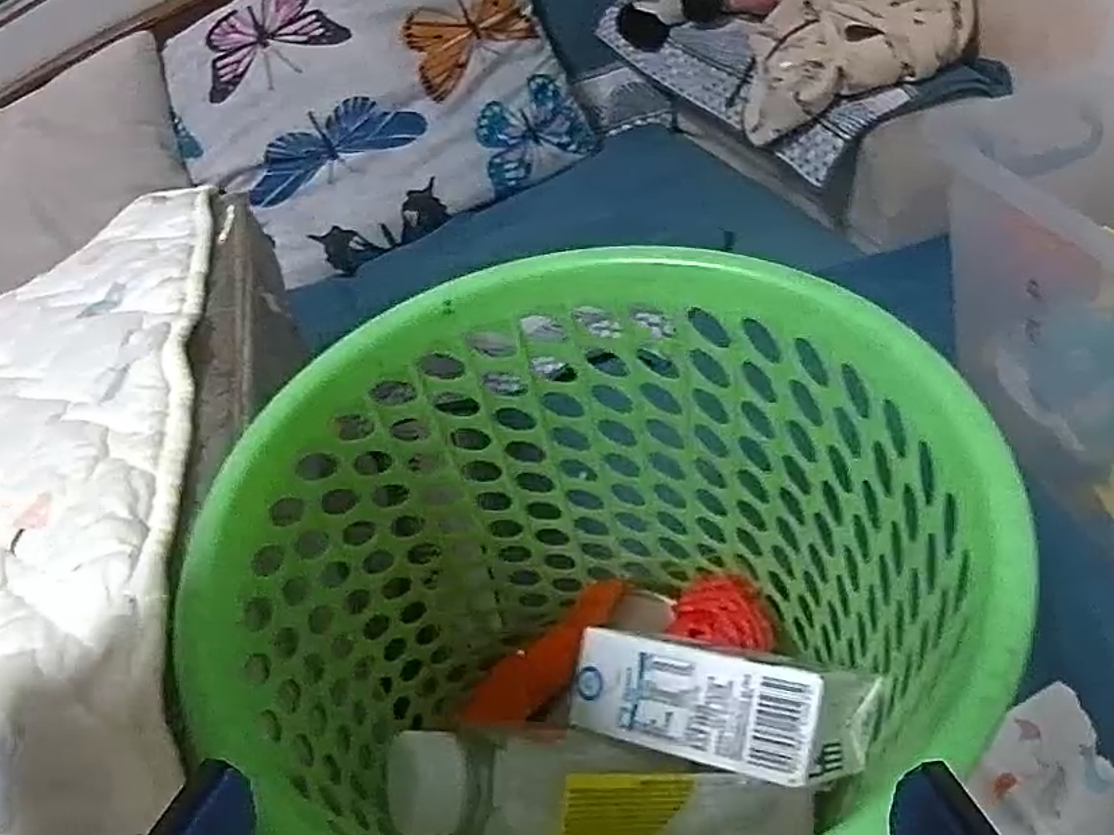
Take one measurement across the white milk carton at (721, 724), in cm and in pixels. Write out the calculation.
Real size: about 4.3 cm
Edge pixels: (713, 769), (735, 652)
Apparent size = sqrt((735 - 713)^2 + (769 - 652)^2) = 119 px
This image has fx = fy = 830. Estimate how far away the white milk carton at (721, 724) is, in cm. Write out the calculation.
Depth = focal length * real size / apparent size = 830 * 4.3 / 119 = 30.0 cm
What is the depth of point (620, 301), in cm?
33.5
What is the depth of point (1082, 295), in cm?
43.3
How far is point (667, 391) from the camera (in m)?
0.361
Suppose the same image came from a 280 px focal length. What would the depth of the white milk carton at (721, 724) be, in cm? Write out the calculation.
Depth = focal length * real size / apparent size = 280 * 4.3 / 119 = 10.1 cm
